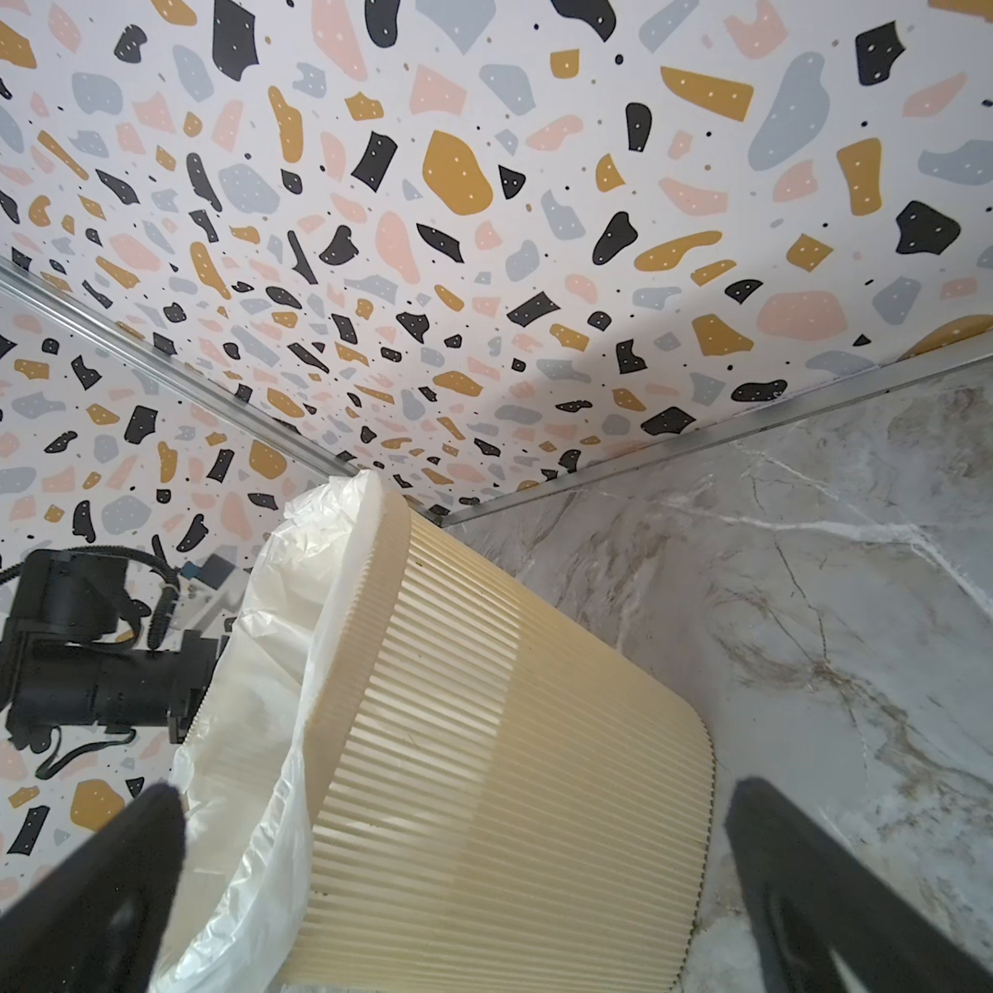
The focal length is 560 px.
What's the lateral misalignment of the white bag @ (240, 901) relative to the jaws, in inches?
3.4 in to the left.
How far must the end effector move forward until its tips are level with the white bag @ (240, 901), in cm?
6.4 cm.
